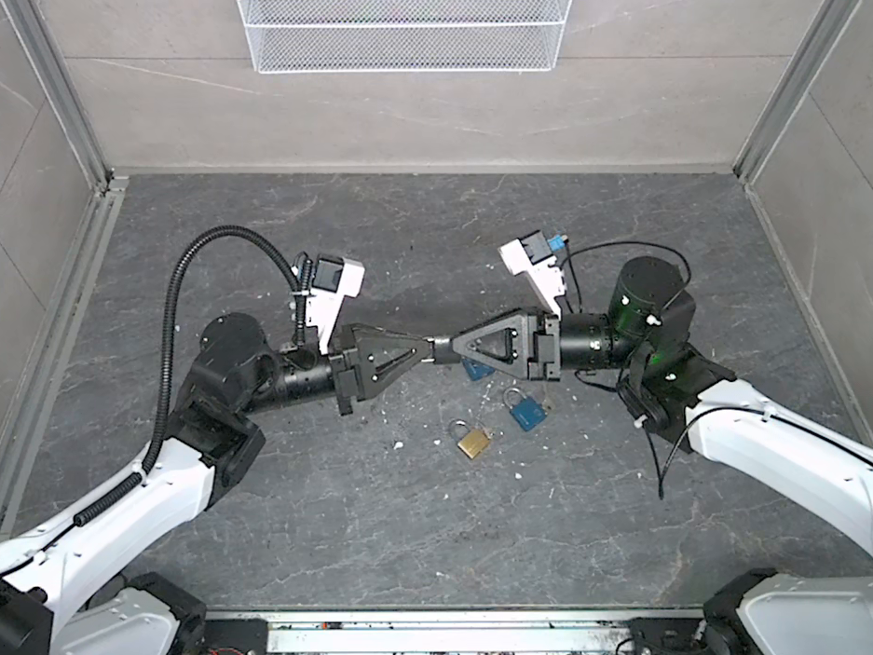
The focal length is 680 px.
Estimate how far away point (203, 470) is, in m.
0.576
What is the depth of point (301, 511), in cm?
85.5
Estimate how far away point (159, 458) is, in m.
0.572
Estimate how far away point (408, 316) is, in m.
1.039
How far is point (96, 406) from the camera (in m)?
0.958
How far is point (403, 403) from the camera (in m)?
0.946
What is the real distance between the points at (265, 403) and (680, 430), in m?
0.384
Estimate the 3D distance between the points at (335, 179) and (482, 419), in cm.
51.4
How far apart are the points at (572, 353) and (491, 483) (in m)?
0.297
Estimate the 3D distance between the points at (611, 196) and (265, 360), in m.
0.796
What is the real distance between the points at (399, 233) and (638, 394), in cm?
57.7
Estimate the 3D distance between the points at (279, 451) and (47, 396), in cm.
35.7
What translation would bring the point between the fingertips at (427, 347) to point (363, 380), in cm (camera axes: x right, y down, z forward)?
-6.4, 2.8, -2.9
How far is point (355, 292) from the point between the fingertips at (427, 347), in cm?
10.1
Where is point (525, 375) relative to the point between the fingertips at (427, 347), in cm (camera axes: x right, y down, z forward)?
9.5, 2.2, -3.3
